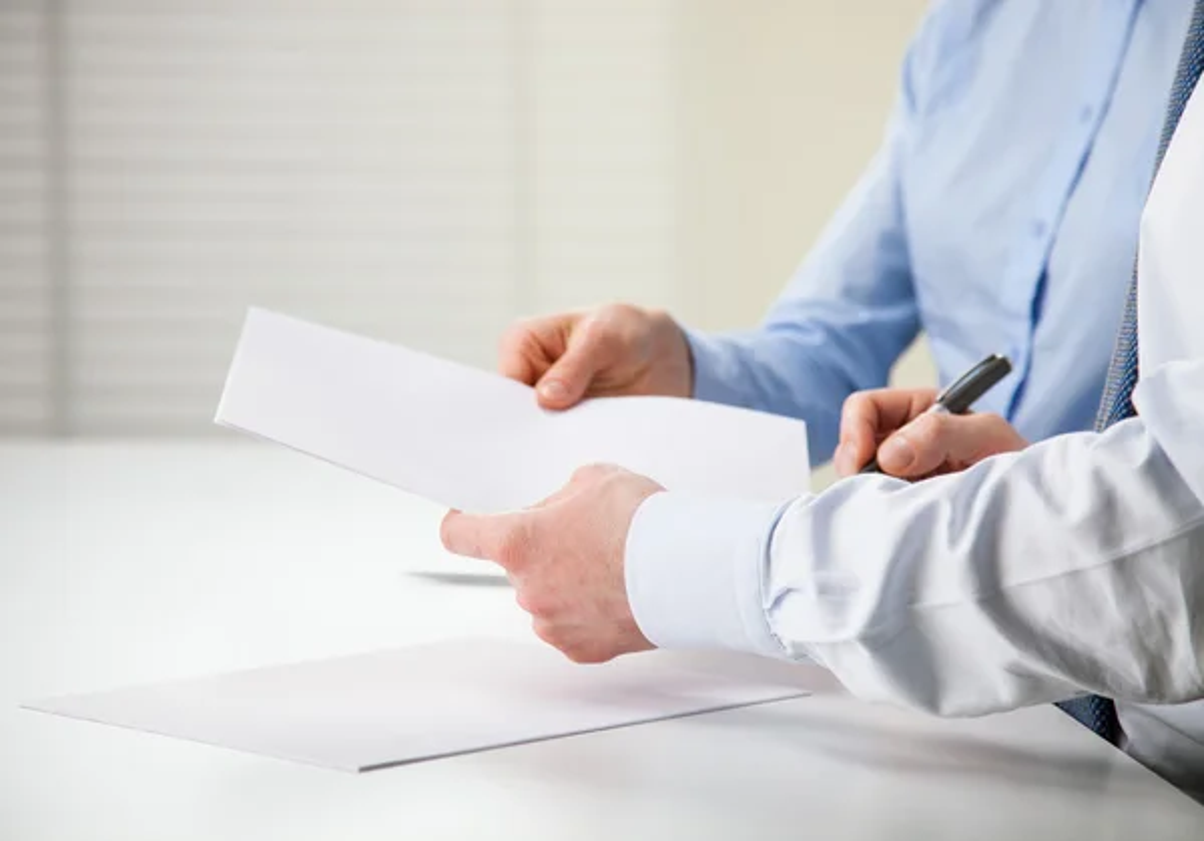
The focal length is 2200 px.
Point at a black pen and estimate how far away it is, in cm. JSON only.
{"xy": [962, 394], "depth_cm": 124.9}
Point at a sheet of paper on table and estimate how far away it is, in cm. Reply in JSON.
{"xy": [432, 701], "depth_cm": 93.2}
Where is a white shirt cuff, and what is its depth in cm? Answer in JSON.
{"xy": [701, 573], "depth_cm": 92.3}
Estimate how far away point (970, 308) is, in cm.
151.5
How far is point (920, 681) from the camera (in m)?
0.873
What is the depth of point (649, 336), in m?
1.374
